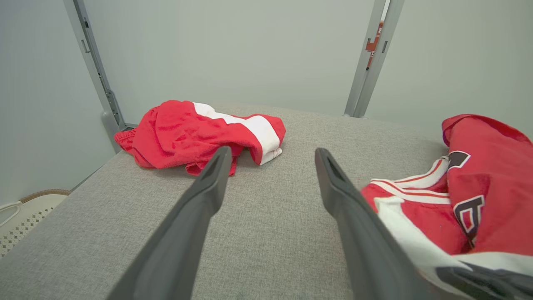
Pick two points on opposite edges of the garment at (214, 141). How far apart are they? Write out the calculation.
Actual span ≈ 23.0 cm
Endpoints: (133, 129), (281, 152)
Span in the image = sqrt((281 - 133)^2 + (152 - 129)^2) = 150 px
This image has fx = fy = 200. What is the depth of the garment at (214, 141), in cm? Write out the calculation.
Distance from the camera = focal length * actual span / span in the image = 200 * 23.0 / 150 = 30.7 cm
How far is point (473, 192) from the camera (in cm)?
20.2
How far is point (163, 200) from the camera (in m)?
0.237
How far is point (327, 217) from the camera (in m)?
0.224
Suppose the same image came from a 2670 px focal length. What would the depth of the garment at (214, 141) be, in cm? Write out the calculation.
Distance from the camera = focal length * actual span / span in the image = 2670 * 23.0 / 150 = 409.4 cm
